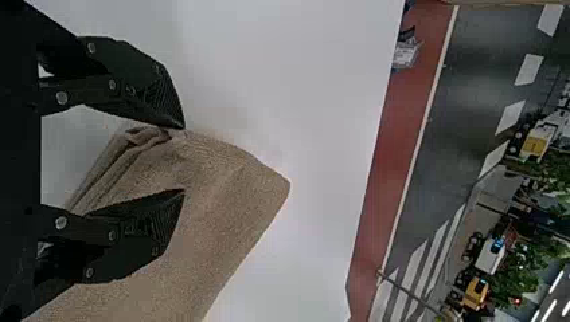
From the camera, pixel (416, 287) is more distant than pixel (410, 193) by 1.63 m.
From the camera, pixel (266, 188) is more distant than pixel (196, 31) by 0.08 m.
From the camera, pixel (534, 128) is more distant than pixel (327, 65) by 6.42 m.
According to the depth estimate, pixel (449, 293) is 6.98 m from the camera.
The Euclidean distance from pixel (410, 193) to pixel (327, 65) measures 3.07 m.
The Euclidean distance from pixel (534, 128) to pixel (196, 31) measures 8.83 m.
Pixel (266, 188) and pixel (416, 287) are 5.33 m apart.
